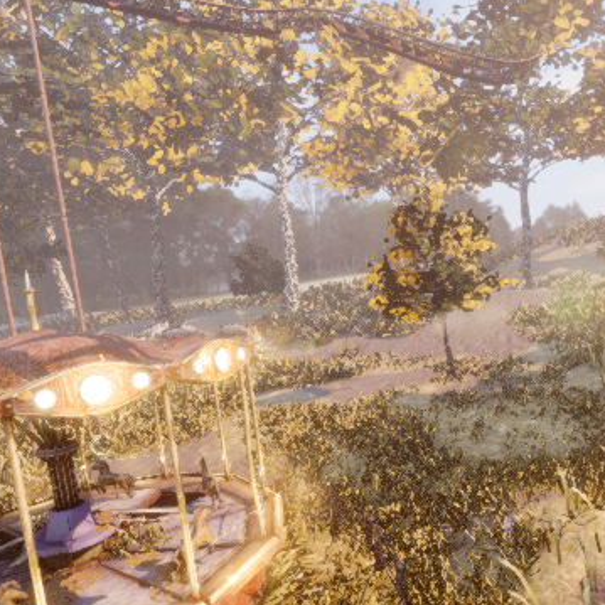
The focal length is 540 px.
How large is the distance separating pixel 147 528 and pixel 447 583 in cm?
622

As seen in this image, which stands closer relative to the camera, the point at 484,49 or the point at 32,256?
the point at 484,49

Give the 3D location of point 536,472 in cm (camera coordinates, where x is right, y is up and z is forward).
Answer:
(582, -423, 1249)

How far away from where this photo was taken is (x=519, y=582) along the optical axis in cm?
878

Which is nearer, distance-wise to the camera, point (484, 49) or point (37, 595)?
point (37, 595)

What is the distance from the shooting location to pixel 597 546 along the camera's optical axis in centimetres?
876

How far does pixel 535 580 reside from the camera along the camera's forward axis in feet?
27.9

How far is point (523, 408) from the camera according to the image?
53.2ft

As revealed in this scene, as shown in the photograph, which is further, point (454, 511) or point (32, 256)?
point (32, 256)

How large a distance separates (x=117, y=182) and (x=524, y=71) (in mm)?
49413

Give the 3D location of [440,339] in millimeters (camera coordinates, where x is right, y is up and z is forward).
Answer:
(7563, -2071, 28357)

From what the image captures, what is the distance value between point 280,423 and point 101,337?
9.36 m

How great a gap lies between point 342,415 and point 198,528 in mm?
9739

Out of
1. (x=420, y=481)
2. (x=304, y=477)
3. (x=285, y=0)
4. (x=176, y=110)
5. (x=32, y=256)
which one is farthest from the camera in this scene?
(x=32, y=256)

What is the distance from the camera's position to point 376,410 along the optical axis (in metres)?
18.4

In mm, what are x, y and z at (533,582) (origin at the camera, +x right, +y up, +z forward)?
(4095, -4966, 8818)

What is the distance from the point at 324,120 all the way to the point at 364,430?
39.3 metres

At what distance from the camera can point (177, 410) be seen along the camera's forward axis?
2217cm

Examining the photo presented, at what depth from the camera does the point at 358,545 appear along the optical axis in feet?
38.8

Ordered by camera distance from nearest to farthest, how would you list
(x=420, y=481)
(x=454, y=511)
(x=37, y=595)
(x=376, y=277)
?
(x=37, y=595) < (x=454, y=511) < (x=420, y=481) < (x=376, y=277)

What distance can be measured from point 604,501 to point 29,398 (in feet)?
34.3

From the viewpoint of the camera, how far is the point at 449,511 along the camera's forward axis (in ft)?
39.6

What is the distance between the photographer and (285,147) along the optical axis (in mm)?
46758
